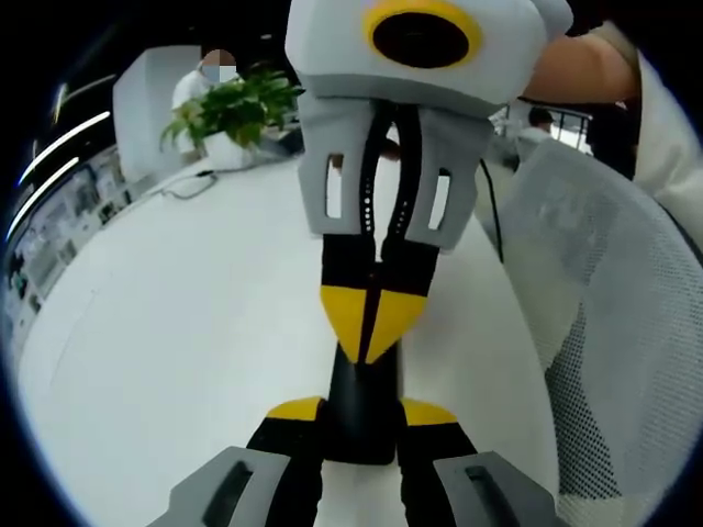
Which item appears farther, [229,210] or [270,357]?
[229,210]

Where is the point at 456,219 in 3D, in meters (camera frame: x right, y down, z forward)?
(0.040, -0.027, 0.092)

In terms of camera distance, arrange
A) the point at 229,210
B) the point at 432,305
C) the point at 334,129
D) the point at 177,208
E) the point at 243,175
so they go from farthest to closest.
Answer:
1. the point at 243,175
2. the point at 177,208
3. the point at 229,210
4. the point at 432,305
5. the point at 334,129

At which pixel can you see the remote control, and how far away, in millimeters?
(364,401), 116 millimeters

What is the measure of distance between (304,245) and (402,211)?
16.2cm

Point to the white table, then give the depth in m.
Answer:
(187, 318), 0.165 m

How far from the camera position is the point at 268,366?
0.458 ft

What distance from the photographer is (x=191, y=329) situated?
6.16 inches

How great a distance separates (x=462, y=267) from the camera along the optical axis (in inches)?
8.27

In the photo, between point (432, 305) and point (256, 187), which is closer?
point (432, 305)

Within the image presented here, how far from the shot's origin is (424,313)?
172 mm

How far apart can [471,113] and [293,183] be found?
38.5 cm

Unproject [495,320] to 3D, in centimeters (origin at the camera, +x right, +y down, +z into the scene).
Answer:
(10.7, 3.0, 16.3)

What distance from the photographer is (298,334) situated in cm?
15.9

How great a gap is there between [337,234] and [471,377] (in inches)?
4.74

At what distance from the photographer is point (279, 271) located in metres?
0.209

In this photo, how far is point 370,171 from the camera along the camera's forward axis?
0.302ft

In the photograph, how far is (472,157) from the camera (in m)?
0.080

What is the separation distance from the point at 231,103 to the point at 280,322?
21.79 inches
